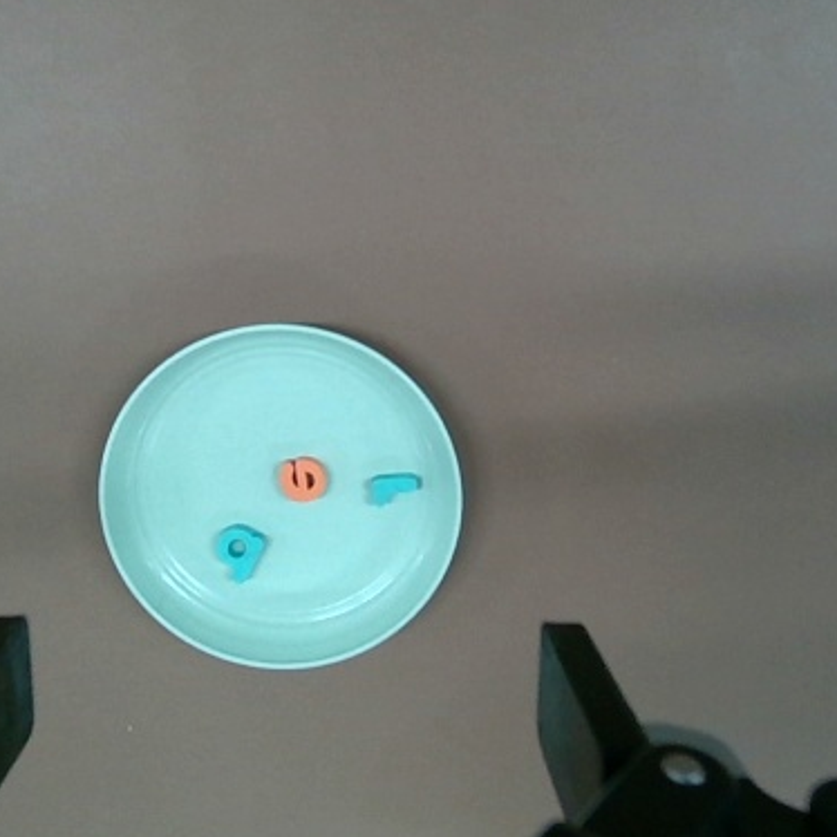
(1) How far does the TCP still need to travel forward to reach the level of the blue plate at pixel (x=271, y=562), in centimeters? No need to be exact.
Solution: Only counting the approach direction, the blue plate at pixel (x=271, y=562) is forward of the fingertip plane by 32 centimeters.
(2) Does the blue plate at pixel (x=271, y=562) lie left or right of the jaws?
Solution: For alignment with the blue plate at pixel (x=271, y=562), the direction of travel is left.
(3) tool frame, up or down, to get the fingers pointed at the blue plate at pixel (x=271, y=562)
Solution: In the end effector's frame, the vertical direction toward the blue plate at pixel (x=271, y=562) is down.
